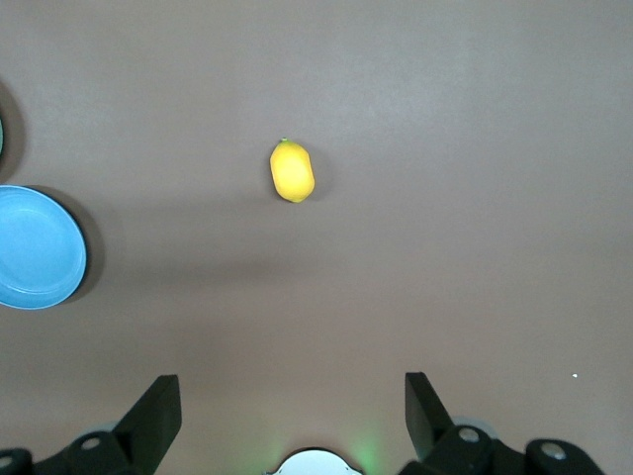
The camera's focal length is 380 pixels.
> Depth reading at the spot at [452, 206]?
Its depth is about 59.8 cm.
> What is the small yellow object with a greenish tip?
It looks like a lemon.
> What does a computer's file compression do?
It makes files take up less storage space by encoding their data more efficiently.
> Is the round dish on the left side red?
No, the round dish on the left is blue.
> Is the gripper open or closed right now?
The gripper is open, with its two black fingers spread wide apart.
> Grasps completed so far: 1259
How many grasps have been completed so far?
1259 grasps have been completed so far.
